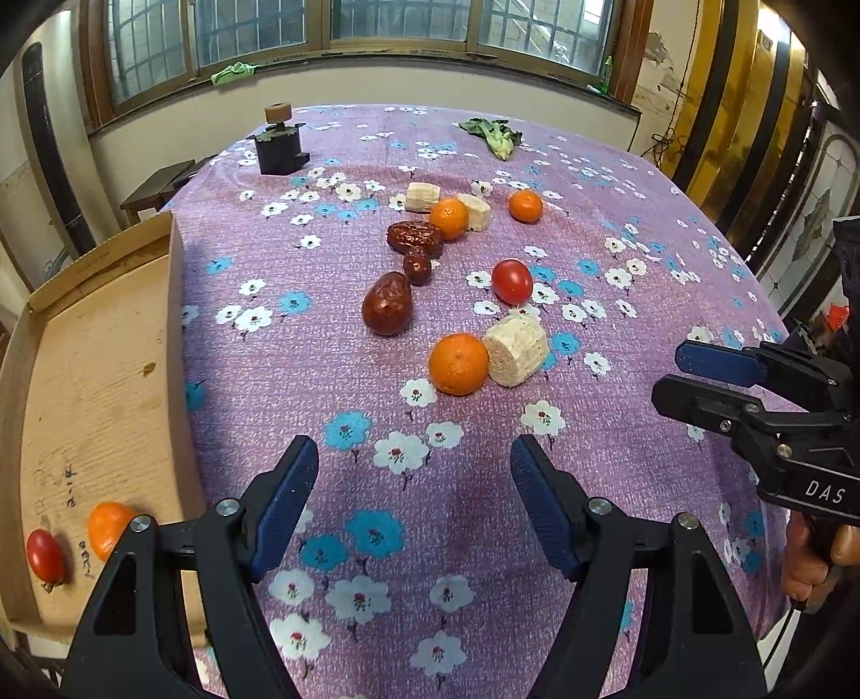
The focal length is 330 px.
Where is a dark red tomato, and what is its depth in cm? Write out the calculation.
Location: (511, 277)
Edges: (512, 259), (512, 305)
Apparent size = 305 − 259 = 46 px
True size ≈ 3.2 cm
Depth = focal length × true size ÷ apparent size = 330 × 3.2 ÷ 46 = 23.0 cm
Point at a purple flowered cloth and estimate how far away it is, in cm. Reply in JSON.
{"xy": [416, 581], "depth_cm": 11.9}
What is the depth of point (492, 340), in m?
0.174
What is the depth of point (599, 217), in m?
0.324
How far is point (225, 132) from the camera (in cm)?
107.2
